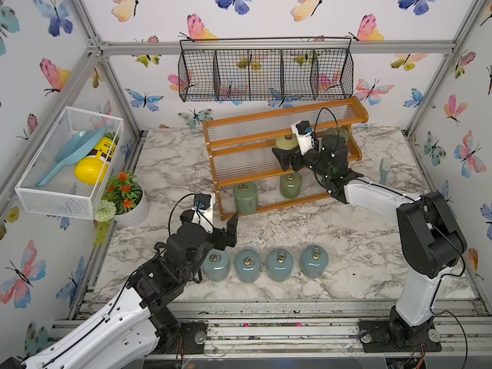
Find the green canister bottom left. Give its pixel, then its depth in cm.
(245, 193), 92.3 cm
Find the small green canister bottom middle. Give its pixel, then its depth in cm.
(290, 189), 97.8 cm
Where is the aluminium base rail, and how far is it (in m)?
(273, 327), 0.778 m
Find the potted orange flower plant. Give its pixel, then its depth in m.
(124, 201), 0.867 m
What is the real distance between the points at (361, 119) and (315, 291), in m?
0.526
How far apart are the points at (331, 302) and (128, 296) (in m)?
0.570
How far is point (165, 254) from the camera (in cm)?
56.4
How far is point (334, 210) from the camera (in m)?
0.998
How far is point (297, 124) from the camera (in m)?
0.790
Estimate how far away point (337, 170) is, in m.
0.739
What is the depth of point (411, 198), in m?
0.551
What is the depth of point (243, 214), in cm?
96.3
